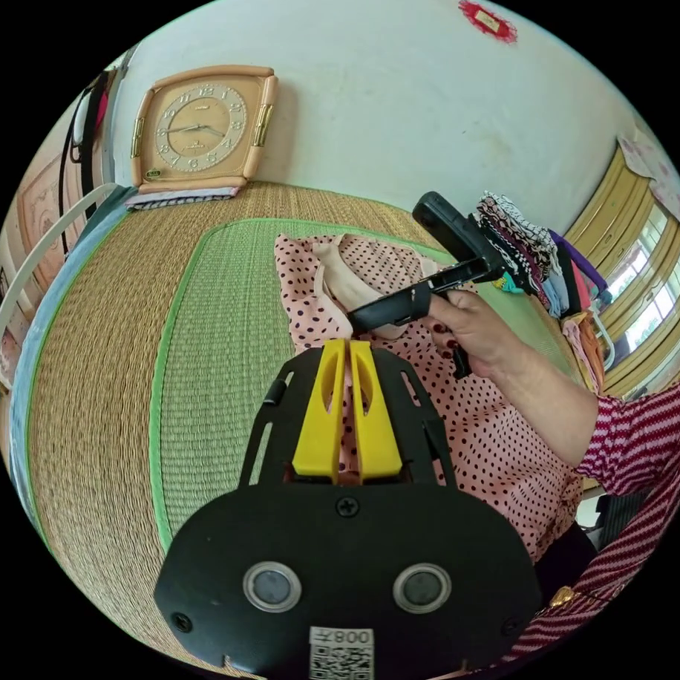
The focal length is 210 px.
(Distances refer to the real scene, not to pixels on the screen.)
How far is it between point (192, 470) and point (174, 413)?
0.06 m

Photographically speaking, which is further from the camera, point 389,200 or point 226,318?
point 389,200

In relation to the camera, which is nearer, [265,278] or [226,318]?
[226,318]

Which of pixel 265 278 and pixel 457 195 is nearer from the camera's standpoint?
pixel 265 278

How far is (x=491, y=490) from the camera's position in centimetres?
18.4

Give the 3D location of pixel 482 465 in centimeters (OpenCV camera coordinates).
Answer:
(19.5, 17.2, 21.1)

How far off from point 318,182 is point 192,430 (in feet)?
2.54

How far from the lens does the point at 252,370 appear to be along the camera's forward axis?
222mm

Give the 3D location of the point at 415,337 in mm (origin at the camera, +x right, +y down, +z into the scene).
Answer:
(113, -5, 300)

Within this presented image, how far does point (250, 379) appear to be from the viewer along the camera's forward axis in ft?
0.71

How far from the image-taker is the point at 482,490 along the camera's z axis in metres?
0.19

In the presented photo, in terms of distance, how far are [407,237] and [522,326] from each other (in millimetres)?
503

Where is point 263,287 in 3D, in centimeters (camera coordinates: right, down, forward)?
(-11.6, -8.0, 29.8)

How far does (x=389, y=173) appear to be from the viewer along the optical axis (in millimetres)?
613

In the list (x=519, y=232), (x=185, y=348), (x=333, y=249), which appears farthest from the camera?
(x=519, y=232)

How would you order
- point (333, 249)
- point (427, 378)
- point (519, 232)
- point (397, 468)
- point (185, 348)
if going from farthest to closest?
point (519, 232) > point (333, 249) > point (427, 378) > point (185, 348) > point (397, 468)

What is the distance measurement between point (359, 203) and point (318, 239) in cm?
39.3

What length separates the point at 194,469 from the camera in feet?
0.47

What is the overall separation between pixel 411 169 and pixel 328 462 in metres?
0.92

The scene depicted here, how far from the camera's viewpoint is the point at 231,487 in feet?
0.48

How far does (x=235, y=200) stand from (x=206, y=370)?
0.49 metres

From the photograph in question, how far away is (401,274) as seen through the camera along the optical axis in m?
0.42

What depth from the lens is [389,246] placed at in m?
0.47
